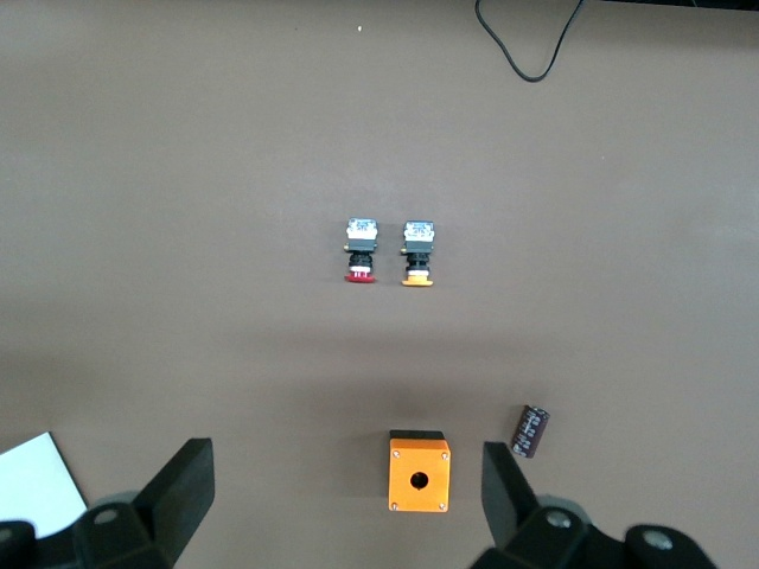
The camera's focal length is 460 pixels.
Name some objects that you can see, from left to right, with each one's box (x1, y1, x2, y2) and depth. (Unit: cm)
white card: [0, 433, 87, 539], 56.2 cm
yellow push button switch: [388, 430, 451, 513], 55.1 cm
black cylindrical capacitor: [511, 405, 550, 458], 58.8 cm

